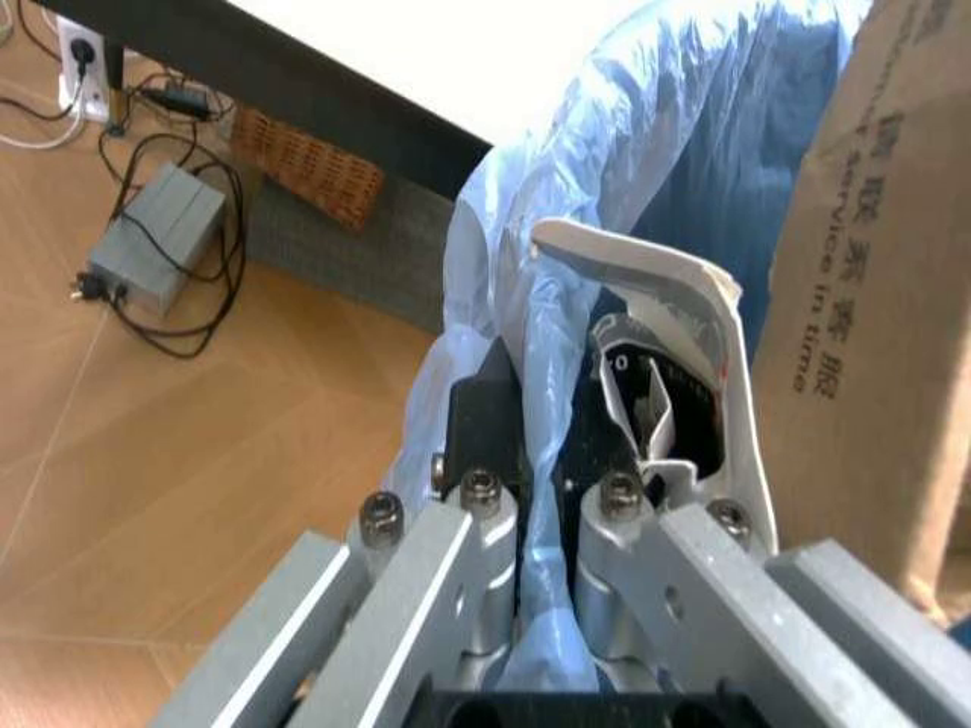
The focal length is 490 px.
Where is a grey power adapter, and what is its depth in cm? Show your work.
Location: (176, 205)
Opposite edges: (124, 288), (194, 176)
Apparent span = √((194 − 124)² + (288 − 176)²) = 132 px
True span ≈ 24.4 cm
Depth = focal length × true span / apparent span = 490 × 24.4 / 132 = 90.6 cm
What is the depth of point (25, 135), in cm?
95.0
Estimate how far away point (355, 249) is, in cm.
107.5
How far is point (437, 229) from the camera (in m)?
1.20
